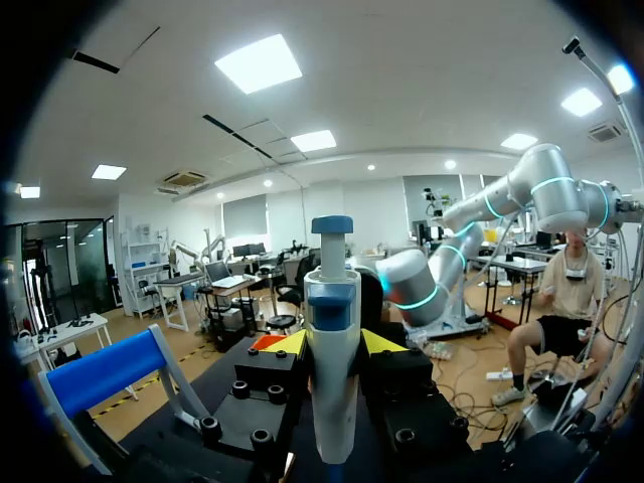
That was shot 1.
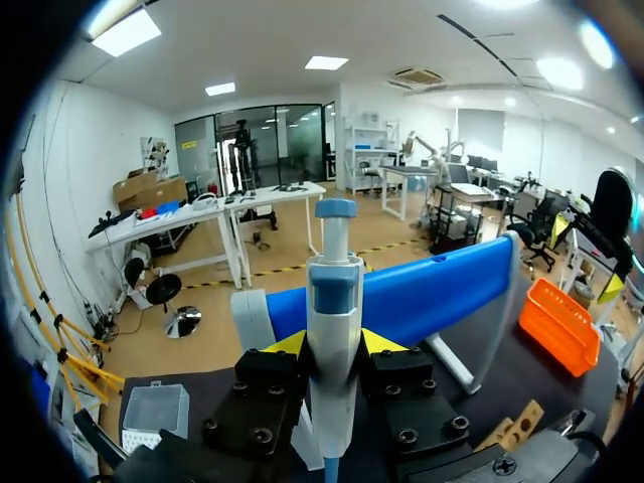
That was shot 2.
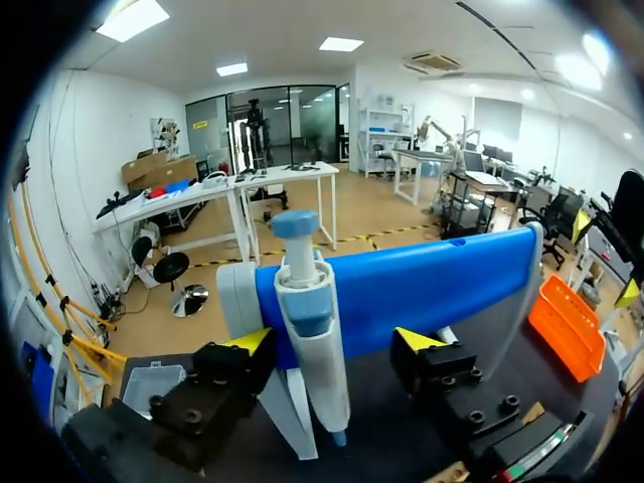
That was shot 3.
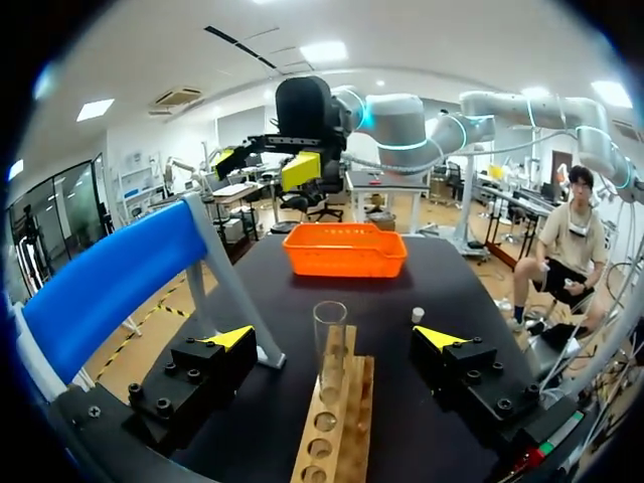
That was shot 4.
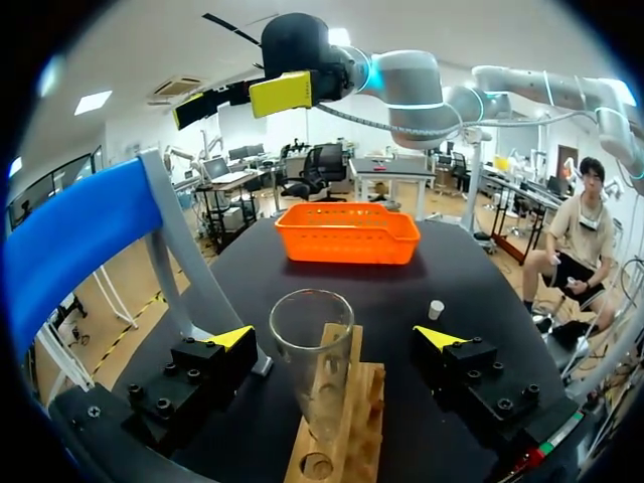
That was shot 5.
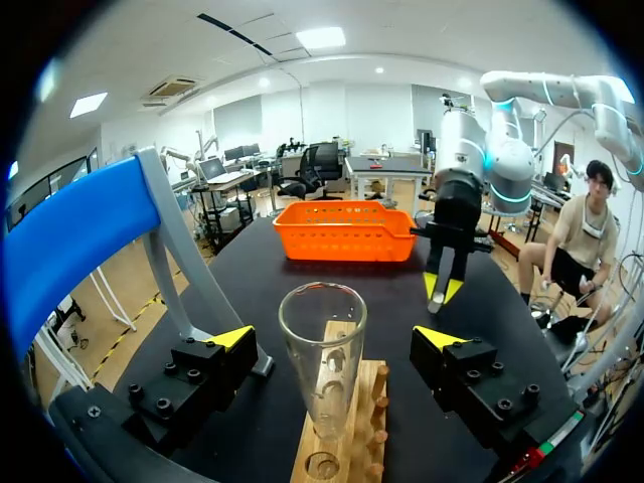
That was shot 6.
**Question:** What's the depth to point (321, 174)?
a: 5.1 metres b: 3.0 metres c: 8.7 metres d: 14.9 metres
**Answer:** b: 3.0 metres

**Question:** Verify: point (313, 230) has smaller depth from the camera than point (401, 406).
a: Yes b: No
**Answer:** b: No

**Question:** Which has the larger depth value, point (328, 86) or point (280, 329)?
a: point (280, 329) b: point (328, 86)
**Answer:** b: point (328, 86)

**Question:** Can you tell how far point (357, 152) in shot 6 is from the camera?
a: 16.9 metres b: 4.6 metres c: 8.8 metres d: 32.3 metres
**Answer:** b: 4.6 metres

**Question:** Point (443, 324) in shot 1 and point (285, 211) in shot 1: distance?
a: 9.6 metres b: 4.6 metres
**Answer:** b: 4.6 metres

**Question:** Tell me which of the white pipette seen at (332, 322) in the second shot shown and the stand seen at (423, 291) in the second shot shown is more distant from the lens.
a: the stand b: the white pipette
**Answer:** a: the stand

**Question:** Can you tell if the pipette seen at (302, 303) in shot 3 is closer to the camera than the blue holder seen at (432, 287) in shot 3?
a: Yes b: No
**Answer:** a: Yes

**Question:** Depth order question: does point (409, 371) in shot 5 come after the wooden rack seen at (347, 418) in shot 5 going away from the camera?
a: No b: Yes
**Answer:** b: Yes

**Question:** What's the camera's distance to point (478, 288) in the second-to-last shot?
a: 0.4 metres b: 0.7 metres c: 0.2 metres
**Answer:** a: 0.4 metres

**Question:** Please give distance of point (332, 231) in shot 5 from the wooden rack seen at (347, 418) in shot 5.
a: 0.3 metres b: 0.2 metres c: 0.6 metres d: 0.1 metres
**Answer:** a: 0.3 metres

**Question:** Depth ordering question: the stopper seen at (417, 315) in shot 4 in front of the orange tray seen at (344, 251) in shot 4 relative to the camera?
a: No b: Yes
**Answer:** b: Yes

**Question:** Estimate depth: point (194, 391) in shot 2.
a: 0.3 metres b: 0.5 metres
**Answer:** a: 0.3 metres

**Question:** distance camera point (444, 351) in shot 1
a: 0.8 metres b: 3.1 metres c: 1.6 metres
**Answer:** c: 1.6 metres

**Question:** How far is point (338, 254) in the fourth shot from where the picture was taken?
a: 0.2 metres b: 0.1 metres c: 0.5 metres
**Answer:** c: 0.5 metres

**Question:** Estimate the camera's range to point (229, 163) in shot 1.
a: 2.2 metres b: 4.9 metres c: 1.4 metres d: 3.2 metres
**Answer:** d: 3.2 metres

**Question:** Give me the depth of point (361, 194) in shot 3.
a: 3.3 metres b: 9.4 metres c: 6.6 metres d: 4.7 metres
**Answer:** a: 3.3 metres

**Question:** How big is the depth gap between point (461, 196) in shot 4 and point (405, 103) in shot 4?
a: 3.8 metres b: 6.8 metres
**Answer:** a: 3.8 metres

